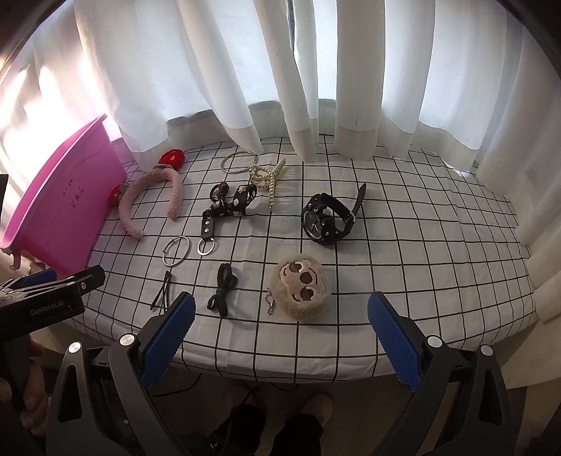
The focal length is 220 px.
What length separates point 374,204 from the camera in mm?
320

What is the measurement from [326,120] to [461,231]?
347 millimetres

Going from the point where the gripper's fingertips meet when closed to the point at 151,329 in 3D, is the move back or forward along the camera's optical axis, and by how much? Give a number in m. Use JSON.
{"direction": "back", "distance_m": 0.056}

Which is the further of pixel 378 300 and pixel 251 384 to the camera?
pixel 251 384

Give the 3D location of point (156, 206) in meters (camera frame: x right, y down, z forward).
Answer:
(-0.239, -0.062, 0.363)

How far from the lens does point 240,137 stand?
37.6 centimetres

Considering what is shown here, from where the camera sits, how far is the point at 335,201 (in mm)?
287

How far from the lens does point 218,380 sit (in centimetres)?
80.3

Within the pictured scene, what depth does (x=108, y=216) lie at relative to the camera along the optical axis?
1.215 feet

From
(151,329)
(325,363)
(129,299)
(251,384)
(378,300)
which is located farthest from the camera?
(251,384)

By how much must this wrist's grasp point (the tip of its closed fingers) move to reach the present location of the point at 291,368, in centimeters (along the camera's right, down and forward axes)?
(1.0, 10.8, 8.2)

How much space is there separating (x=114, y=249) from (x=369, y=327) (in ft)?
1.44

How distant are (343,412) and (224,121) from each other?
1092mm

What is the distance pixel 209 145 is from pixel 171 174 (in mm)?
136

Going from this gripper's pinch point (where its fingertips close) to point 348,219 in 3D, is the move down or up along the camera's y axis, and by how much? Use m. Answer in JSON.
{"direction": "up", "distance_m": 0.063}

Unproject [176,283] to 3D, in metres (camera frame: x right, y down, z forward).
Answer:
(-0.149, 0.064, 0.277)

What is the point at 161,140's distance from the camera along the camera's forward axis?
14.88 inches

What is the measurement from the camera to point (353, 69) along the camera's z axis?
0.24 metres

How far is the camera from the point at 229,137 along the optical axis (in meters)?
0.44

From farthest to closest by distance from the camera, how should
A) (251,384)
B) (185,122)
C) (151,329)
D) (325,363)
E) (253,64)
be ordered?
1. (251,384)
2. (185,122)
3. (253,64)
4. (325,363)
5. (151,329)

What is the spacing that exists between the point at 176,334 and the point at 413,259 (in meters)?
0.30

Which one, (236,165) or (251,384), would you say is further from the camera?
(251,384)

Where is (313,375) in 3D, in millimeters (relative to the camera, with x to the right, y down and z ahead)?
(37, 155, 209)

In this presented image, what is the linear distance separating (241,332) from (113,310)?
22.6 cm

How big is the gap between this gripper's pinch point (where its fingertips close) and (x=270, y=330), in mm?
128

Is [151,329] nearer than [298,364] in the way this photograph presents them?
Yes

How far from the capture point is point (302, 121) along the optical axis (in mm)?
313
